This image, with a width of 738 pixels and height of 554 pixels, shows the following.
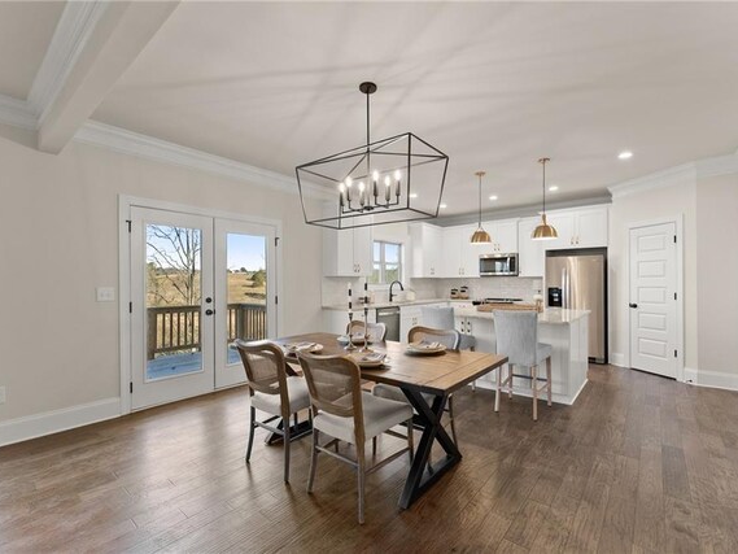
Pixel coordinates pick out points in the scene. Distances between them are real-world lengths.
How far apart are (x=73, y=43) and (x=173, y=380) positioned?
9.86ft

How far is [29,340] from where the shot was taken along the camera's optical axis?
10.1 feet

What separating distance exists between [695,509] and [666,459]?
0.59 m

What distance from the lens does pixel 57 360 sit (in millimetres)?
3219

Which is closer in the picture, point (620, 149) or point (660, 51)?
point (660, 51)

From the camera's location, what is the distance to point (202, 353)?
4111mm

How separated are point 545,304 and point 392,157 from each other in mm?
3529

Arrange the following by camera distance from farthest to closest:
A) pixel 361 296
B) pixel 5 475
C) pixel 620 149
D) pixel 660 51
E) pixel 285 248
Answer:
pixel 361 296 > pixel 285 248 > pixel 620 149 > pixel 5 475 > pixel 660 51

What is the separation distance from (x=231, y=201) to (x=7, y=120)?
187 centimetres

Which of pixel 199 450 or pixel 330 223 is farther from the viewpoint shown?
pixel 330 223

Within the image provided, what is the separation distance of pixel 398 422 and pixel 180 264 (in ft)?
9.76

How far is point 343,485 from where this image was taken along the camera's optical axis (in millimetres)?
2280

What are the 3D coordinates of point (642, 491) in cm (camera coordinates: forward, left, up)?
(211, -166, -130)

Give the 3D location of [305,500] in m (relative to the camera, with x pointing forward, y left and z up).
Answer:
(2.14, 0.37, -1.31)

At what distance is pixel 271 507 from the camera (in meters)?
2.07

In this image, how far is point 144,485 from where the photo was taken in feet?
7.68

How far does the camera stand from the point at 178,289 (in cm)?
393

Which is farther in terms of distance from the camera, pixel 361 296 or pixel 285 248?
pixel 361 296

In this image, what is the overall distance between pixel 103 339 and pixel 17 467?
1.13m

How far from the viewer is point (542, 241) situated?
598cm

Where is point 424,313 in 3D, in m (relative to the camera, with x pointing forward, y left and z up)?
(4.09, -0.64, -0.41)

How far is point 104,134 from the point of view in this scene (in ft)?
11.2

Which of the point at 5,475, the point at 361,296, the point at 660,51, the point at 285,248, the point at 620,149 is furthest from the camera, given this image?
the point at 361,296
